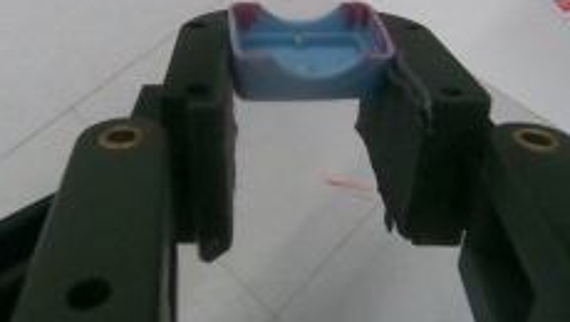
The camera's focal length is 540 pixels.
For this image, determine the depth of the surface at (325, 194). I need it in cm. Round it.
16 centimeters from the camera.
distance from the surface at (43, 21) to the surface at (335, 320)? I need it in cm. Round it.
I get 14 centimeters.
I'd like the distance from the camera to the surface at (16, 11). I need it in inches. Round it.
8 inches or so.
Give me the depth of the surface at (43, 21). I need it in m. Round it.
Maybe 0.19 meters.
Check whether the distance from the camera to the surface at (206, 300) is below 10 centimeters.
No.
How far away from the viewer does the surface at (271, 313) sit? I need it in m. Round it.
Depth: 0.14 meters.
